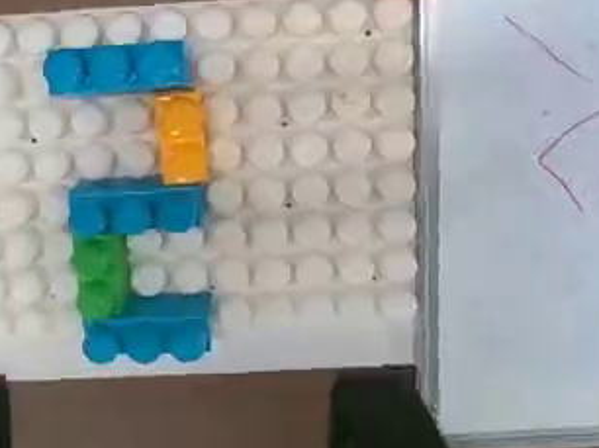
> What's the camera's distance to the white baseplate at <316, 161>? Answer in a sentence.
From the look of it, the white baseplate at <316, 161> is 55.2 cm from the camera.
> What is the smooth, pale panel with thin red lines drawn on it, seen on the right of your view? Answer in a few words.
What looks like a whiteboard
> Where along the depth axis is the point at <466, 321>, counting from the camera? Answer in a sentence.
In this image, the depth of the point at <466, 321> is roughly 61.5 cm.
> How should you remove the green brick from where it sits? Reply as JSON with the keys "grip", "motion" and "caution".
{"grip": "hold it firmly by its two long sides", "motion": "pull it straight away from the studded board, rocking it gently if it sticks", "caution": "avoid knocking the bricks that touch its ends"}
> Where along the depth axis is the point at <145, 382>, counting from the camera? Answer in a sentence.
From the look of it, the point at <145, 382> is 63.6 cm from the camera.
> From the camera, how far is the point at <271, 216>? Tell me briefly.
The depth of the point at <271, 216> is 56.8 cm.
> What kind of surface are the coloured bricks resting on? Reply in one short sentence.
They are on a white board covered in rows of round studs.
